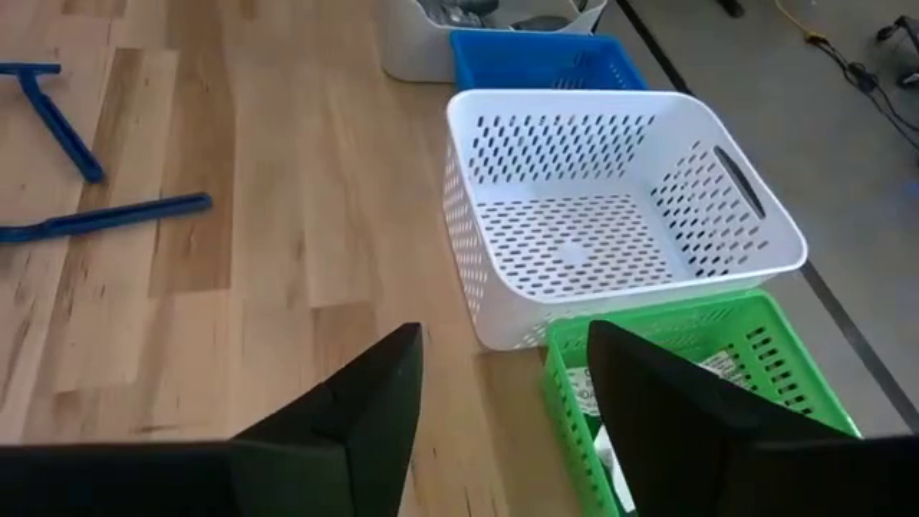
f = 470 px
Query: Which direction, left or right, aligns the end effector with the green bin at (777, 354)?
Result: right
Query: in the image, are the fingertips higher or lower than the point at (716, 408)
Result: higher
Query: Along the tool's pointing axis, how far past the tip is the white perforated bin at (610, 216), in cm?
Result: about 25.8 centimeters
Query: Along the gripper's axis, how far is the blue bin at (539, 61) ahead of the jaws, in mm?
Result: about 347 millimeters
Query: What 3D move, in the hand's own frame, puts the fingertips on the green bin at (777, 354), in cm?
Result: 17.4 centimeters to the right / 9.4 centimeters down / 14.2 centimeters forward
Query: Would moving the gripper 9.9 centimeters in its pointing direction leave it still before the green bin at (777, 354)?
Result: yes
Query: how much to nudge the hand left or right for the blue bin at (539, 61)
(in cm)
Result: 5.1 centimeters to the right
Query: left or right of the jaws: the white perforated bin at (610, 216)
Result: right
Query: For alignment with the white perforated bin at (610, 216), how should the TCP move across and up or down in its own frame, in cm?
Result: 10.1 centimeters to the right / 4.2 centimeters down
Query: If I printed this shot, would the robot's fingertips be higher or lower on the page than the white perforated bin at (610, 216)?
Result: lower
